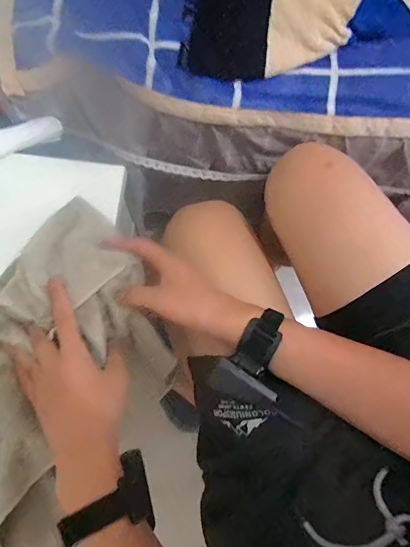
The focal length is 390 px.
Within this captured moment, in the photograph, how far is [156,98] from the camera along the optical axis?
1.611 feet

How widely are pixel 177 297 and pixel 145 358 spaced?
0.363 feet

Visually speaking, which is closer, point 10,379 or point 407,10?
point 10,379

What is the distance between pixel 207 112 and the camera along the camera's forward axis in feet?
1.67

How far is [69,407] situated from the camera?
394 mm

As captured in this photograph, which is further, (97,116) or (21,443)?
(97,116)

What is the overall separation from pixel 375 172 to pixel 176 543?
679mm

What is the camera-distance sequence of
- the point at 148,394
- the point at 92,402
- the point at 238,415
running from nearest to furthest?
1. the point at 92,402
2. the point at 238,415
3. the point at 148,394

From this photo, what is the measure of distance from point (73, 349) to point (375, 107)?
19.36 inches

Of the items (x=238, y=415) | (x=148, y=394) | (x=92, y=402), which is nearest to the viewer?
(x=92, y=402)

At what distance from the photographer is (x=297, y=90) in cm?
51.4

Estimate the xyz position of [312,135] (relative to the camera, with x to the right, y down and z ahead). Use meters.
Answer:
(0.151, -0.196, 0.542)

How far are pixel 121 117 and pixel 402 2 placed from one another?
0.41 metres

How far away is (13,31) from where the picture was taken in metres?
0.46

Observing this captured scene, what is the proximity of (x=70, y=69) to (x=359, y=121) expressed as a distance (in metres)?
0.39

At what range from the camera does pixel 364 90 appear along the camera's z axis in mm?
516

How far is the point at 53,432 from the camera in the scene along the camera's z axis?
390mm

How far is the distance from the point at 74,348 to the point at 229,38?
0.42 metres

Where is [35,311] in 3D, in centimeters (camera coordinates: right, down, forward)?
(-18.2, 4.0, 42.0)

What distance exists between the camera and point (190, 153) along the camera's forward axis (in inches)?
22.90

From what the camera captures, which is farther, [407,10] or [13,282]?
[407,10]

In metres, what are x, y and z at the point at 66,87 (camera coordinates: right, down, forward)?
(-0.182, -0.245, 0.491)

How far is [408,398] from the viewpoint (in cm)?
36.8
